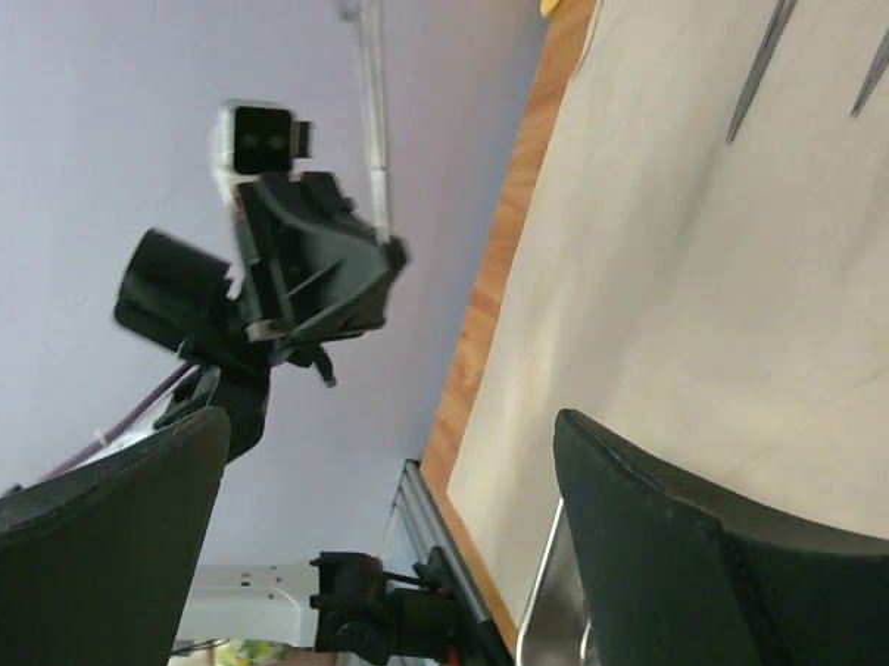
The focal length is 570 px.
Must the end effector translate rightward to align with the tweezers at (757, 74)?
Yes.
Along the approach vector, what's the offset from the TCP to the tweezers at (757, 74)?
About 0.270 metres.
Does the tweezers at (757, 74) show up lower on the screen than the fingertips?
No.
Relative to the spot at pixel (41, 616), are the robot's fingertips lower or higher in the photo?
Higher.
